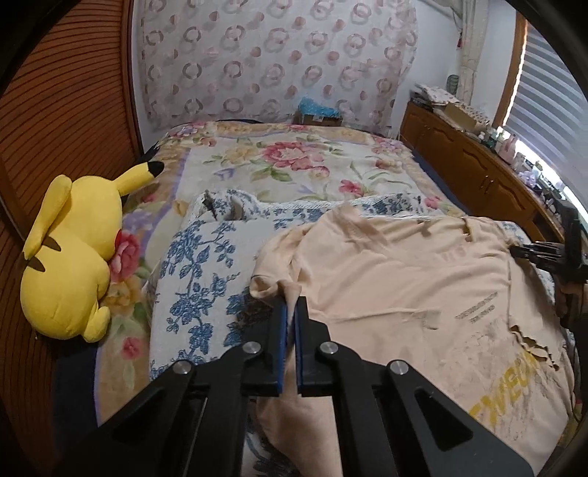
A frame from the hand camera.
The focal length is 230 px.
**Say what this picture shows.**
A black gripper reaches over a beige shirt laid out on a bed with floral bedding, with a yellow plush toy lying to the left.

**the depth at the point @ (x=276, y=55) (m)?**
roughly 1.276m

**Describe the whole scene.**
This is a bedroom with a bed covered in floral fabrics, where a beige garment is spread out near the camera and a yellow plush toy lies on the left. A long wooden cabinet with items on top runs along the right side, near a window with blinds. Black gripper fingers are in the foreground, and another dark gripper or tool reaches in from the right edge.

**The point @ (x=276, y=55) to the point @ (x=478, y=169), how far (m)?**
roughly 1.683m

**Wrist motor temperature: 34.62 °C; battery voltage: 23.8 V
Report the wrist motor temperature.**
34.62 °C

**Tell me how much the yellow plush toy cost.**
Can't tell from the photo.

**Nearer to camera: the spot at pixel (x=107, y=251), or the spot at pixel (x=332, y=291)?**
the spot at pixel (x=332, y=291)

